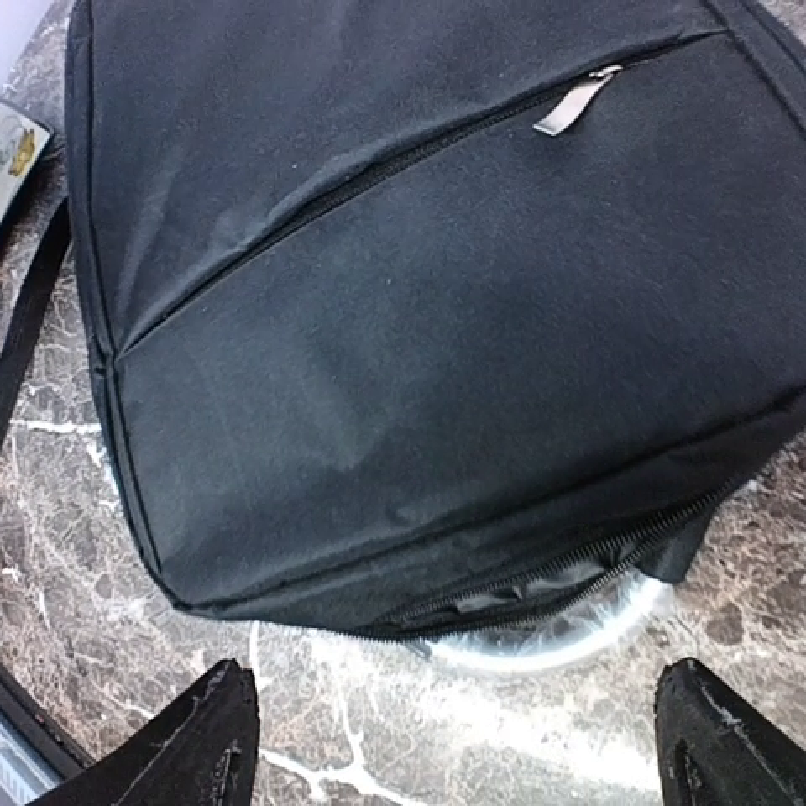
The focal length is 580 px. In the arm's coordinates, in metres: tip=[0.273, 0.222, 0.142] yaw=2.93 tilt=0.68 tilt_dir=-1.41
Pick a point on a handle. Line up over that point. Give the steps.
Handle: pixel (554, 642)
Where the gripper would land: (546, 599)
Error right in the image ≈ 0.001 m
Error up in the image ≈ -0.020 m
Image right, in the arm's axes = (cos(yaw), sin(yaw)) = (cos(2.93), sin(2.93)) = (-0.978, 0.210)
Image up, in the arm's axes = (-sin(yaw), cos(yaw)) = (-0.210, -0.978)
Move = error right * image right + error up * image up = 0.001 * (-0.978, 0.210) + (-0.020) * (-0.210, -0.978) = (0.003, 0.020) m
Target = tip + move = (0.273, 0.222) + (0.003, 0.020) = (0.276, 0.242) m
Distance to move = sqrt(0.003^2 + 0.020^2) = 0.02022 m
Lined up before moving (within 0.02 m)? 0.02022 >= 0.02, so no
